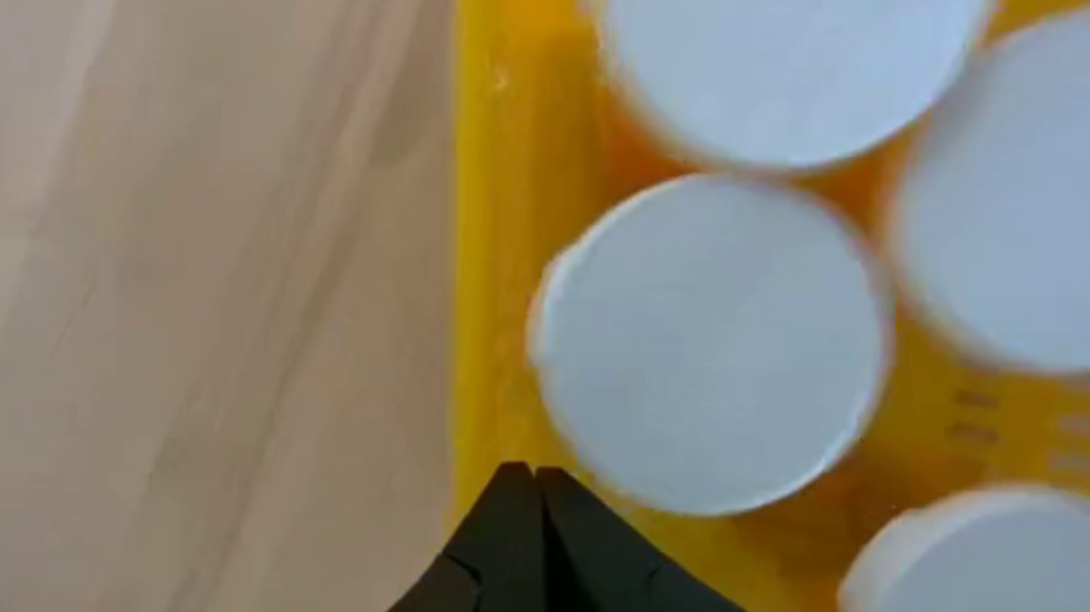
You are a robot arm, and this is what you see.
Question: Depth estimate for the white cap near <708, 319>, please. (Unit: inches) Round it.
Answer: 4 in

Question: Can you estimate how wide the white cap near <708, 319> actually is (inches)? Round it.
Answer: 2 in

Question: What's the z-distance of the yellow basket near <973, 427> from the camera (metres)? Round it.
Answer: 0.15 m

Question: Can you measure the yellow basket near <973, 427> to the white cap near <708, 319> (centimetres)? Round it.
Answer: 10 cm

